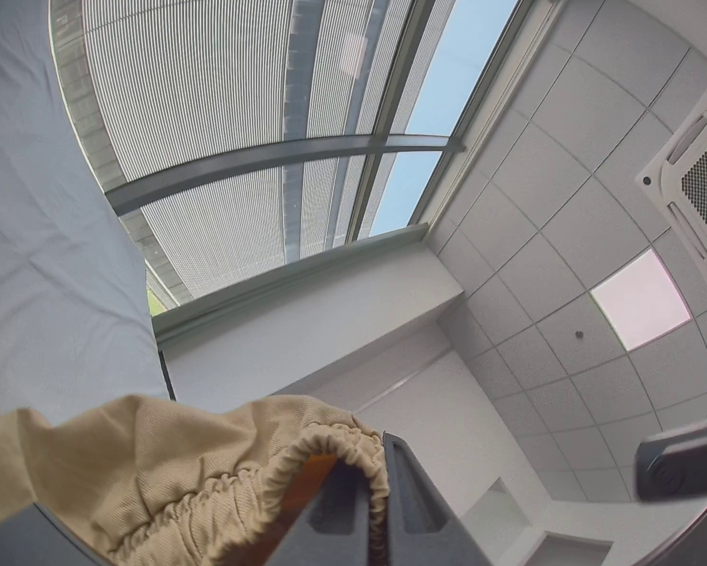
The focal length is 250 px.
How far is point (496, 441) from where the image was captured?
6.004 ft

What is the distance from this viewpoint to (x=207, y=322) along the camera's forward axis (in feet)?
4.834

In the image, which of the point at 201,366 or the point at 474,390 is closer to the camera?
the point at 201,366

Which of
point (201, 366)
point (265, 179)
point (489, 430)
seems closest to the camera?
point (265, 179)

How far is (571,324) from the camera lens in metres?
1.227

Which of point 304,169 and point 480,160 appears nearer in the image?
point 304,169

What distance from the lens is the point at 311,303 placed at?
173.6 centimetres

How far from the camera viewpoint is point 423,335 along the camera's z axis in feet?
7.784

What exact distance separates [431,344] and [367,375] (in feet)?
2.451

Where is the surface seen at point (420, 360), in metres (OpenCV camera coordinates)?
(0.640, 0.734, 2.228)

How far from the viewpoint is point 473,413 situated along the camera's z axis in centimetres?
196.6

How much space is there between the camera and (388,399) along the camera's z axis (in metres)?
2.001

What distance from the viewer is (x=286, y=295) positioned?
1728mm

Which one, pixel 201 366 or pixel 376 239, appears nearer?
pixel 201 366

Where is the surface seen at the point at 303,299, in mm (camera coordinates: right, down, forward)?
(-355, 115, 1737)

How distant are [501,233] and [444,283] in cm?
68.2

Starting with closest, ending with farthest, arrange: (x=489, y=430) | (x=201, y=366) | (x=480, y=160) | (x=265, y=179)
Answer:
1. (x=265, y=179)
2. (x=201, y=366)
3. (x=480, y=160)
4. (x=489, y=430)

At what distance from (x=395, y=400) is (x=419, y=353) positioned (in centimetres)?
51.5

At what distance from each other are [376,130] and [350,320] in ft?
4.013

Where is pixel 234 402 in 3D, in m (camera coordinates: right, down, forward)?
(-0.714, 0.686, 1.290)

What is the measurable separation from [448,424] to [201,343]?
2089mm

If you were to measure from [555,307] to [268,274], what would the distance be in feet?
6.240

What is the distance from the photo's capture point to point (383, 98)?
44.66 inches
